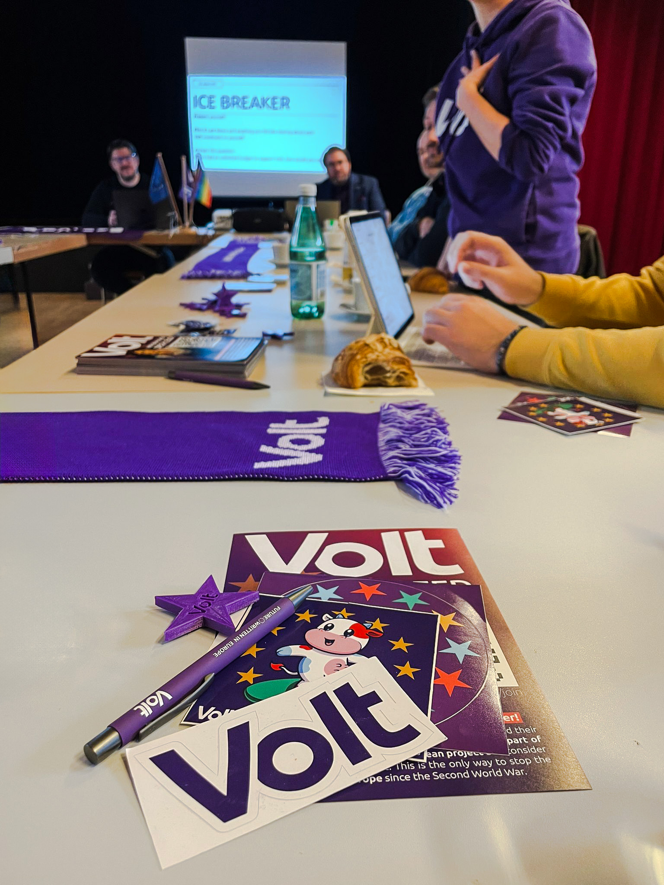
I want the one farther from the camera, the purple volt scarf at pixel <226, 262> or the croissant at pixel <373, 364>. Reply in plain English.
Comparing how far the purple volt scarf at pixel <226, 262> and the croissant at pixel <373, 364> are from the camera, the farther is the purple volt scarf.
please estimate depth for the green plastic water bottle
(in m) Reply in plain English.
Relative to the camera, the green plastic water bottle sits at a depth of 1.42 meters.
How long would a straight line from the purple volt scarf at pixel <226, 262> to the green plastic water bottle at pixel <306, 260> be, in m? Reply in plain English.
From the purple volt scarf at pixel <226, 262> to the green plastic water bottle at pixel <306, 260> it is 0.91 meters.
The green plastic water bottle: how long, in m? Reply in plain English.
The estimated length of the green plastic water bottle is 0.20 meters.
